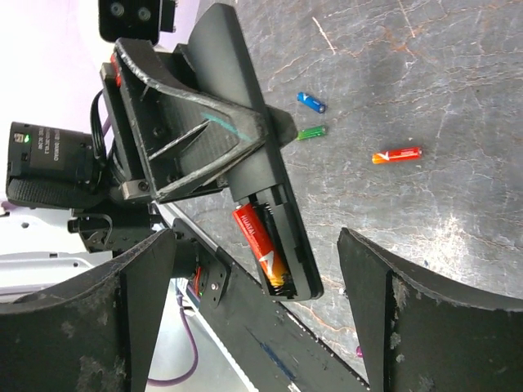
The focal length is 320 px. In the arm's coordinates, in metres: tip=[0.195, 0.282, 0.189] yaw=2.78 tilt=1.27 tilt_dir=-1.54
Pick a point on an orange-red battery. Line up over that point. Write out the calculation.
Orange-red battery: pixel (273, 265)
Spot straight below the gripper: (269, 236)
Offset right in the image ≈ -0.002 m
Offset up in the image ≈ -0.015 m
Image right, in the arm's axes = (cos(yaw), sin(yaw)) = (cos(2.78), sin(2.78)) = (-0.935, 0.354)
Image up, in the arm's axes = (-sin(yaw), cos(yaw)) = (-0.354, -0.935)
Move = offset right × image right + offset up × image up = -0.002 × (-0.935, 0.354) + (-0.015) × (-0.354, -0.935) = (0.007, 0.013) m
Target = tip + move = (0.195, 0.282) + (0.007, 0.013) = (0.202, 0.295) m
Distance to move = √(0.007² + 0.013²) = 0.015 m
Lined up before moving (within 0.02 m)? 0.015 < 0.02, so yes
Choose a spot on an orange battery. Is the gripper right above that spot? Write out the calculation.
Orange battery: pixel (405, 154)
Spot straight below the gripper: (269, 236)
Offset right in the image ≈ -0.003 m
Offset up in the image ≈ 0.074 m
Image right, in the arm's axes = (cos(yaw), sin(yaw)) = (cos(2.78), sin(2.78)) = (-0.935, 0.354)
Image up, in the arm's axes = (-sin(yaw), cos(yaw)) = (-0.354, -0.935)
Move = offset right × image right + offset up × image up = -0.003 × (-0.935, 0.354) + 0.074 × (-0.354, -0.935) = (-0.023, -0.070) m
Target = tip + move = (0.195, 0.282) + (-0.023, -0.070) = (0.172, 0.212) m
Distance to move = √((-0.023)² + (-0.070)²) = 0.074 m
Lined up (within 0.02 m)? 0.074 ≥ 0.02, so no
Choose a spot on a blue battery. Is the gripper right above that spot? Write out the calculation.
Blue battery: pixel (304, 98)
Spot straight below the gripper: (269, 236)
Offset right in the image ≈ -0.110 m, ignoring height (the point only appears right of the landing spot because of the viewpoint)
Offset up in the image ≈ 0.170 m
Image right, in the arm's axes = (cos(yaw), sin(yaw)) = (cos(2.78), sin(2.78)) = (-0.935, 0.354)
Image up, in the arm's axes = (-sin(yaw), cos(yaw)) = (-0.354, -0.935)
Move = offset right × image right + offset up × image up = -0.110 × (-0.935, 0.354) + 0.170 × (-0.354, -0.935) = (0.043, -0.198) m
Target = tip + move = (0.195, 0.282) + (0.043, -0.198) = (0.238, 0.084) m
Distance to move = √(0.043² + (-0.198)²) = 0.203 m
Lined up (within 0.02 m)? 0.203 ≥ 0.02, so no
